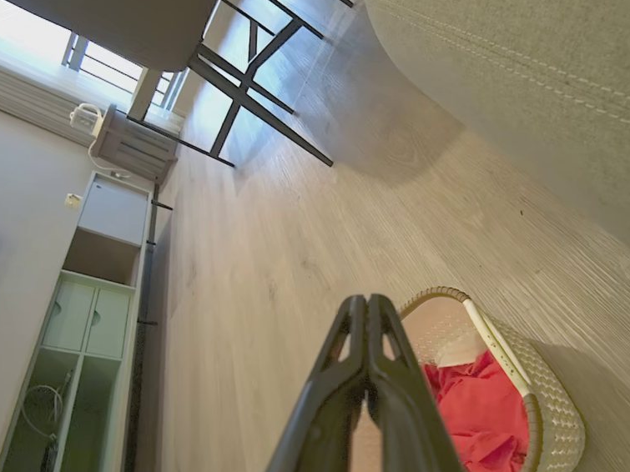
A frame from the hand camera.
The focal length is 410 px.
> How far does the surface at column 33, row 271 lie from the point of view of this shot in centimetres? Reply in plain English.
The distance from the camera to the surface at column 33, row 271 is 214.8 cm.
> How far does the surface at column 192, row 91 lie from the point of view of this shot in centimetres? Reply in plain English.
The distance from the camera to the surface at column 192, row 91 is 311.4 cm.
> How far does the surface at column 461, row 168 lie from the point of view of this shot in centimetres? Reply in plain English.
The distance from the camera to the surface at column 461, row 168 is 67.6 cm.
> How far does the surface at column 202, row 423 lie from the point of view of this shot in centimetres? Reply in plain English.
The distance from the camera to the surface at column 202, row 423 is 126.4 cm.
